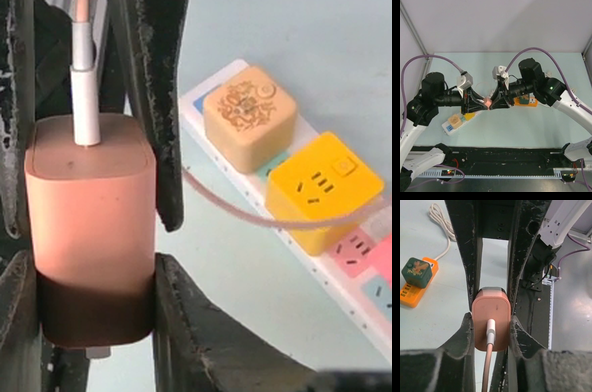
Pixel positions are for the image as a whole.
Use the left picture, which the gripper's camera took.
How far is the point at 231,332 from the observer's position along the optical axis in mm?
94

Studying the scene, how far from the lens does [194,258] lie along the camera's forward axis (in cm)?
49.9

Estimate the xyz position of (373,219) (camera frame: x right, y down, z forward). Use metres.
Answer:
(0.136, 0.018, 0.479)

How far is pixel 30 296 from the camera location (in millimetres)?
112

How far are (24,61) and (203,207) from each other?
1.330 ft

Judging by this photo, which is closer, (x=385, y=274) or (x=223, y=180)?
(x=385, y=274)

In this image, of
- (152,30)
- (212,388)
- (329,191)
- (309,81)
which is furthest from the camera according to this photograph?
(309,81)

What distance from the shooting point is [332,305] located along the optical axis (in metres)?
0.483

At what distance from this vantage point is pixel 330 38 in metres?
0.585

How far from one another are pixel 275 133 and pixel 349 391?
424mm

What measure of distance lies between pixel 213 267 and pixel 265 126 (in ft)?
0.420

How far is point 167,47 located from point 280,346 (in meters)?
0.388

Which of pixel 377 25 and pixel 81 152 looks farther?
pixel 377 25

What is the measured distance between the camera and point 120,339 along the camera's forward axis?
0.128 meters

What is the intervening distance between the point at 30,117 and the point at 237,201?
40.2 cm

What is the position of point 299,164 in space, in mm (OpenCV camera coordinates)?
(73, -23, 434)

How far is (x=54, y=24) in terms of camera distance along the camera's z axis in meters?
0.434

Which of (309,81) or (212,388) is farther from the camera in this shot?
(309,81)

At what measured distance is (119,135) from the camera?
0.128 metres

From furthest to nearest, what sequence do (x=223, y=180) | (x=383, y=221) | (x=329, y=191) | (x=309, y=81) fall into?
(x=309, y=81), (x=223, y=180), (x=383, y=221), (x=329, y=191)

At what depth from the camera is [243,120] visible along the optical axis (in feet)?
1.474

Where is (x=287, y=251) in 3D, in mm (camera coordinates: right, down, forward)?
(74, 47, 500)

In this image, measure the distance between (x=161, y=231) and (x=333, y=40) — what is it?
0.253m
